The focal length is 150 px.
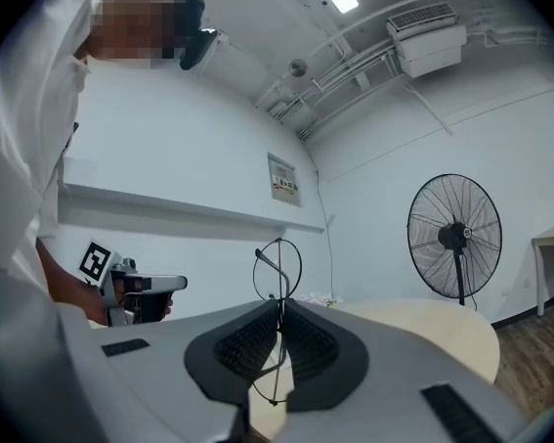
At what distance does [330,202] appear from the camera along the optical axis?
191.4cm

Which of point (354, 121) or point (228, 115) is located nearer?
point (228, 115)

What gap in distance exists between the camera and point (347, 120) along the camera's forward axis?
184.0 cm

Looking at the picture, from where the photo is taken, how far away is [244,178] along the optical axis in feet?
3.835

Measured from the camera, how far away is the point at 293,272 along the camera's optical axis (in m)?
1.284

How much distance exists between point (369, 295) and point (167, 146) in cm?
224.7

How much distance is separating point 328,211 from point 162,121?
1956 millimetres

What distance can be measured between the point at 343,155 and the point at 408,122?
952 mm

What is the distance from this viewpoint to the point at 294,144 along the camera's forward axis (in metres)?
2.057

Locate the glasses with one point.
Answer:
(277,269)

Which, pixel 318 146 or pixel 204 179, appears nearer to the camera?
pixel 204 179

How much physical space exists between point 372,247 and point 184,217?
5.835 feet

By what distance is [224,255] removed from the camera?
100.9 centimetres

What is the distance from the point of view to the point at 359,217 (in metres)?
1.609

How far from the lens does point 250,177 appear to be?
47.95 inches

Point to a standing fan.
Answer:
[452,238]

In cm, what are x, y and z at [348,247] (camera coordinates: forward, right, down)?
(165.3, 85.3, 31.4)

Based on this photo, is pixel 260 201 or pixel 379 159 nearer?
pixel 260 201

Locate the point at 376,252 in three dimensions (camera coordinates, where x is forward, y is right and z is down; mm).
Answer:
(1408, 1085, 336)
